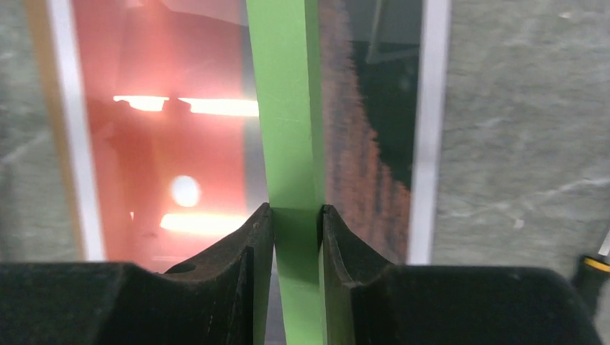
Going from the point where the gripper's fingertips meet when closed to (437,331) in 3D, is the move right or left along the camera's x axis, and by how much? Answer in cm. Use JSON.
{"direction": "right", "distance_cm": 1.8}

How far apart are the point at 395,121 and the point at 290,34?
0.15 meters

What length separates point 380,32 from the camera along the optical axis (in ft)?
0.74

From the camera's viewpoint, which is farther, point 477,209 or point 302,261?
point 477,209

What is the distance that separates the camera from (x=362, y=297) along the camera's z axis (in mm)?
45

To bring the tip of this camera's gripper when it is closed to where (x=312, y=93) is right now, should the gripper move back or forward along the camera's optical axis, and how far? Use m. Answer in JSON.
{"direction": "back", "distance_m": 0.034}

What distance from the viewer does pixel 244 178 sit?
10.02 inches

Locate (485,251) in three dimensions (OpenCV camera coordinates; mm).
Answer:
(141, 65, 251)

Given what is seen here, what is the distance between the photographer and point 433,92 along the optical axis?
231 mm

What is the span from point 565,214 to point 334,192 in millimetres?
179

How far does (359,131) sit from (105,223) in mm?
231

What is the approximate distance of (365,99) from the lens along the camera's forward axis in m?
0.24

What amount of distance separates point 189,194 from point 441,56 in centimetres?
22.4

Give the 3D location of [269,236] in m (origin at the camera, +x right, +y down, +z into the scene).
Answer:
(-0.016, 0.025, 0.121)

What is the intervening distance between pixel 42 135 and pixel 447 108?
33.5cm

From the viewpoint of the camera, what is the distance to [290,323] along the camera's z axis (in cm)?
15.2

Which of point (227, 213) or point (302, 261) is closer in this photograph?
point (302, 261)

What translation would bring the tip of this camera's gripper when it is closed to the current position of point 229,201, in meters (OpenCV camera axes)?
(-0.062, 0.007, 0.109)

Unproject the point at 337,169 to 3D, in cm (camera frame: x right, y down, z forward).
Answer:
(2.1, -0.1, 24.8)

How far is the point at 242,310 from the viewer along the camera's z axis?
0.07 metres

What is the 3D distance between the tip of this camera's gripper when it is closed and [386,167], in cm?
11.7

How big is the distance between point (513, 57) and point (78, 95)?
336 millimetres

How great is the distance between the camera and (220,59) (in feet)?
0.78

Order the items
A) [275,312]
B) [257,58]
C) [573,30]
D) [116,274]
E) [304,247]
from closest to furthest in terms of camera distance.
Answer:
1. [116,274]
2. [257,58]
3. [304,247]
4. [573,30]
5. [275,312]

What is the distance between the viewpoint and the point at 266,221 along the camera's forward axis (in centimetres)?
11.6

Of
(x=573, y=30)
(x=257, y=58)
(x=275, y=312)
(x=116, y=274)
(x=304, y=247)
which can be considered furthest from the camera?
(x=275, y=312)

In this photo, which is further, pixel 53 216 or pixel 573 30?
pixel 53 216
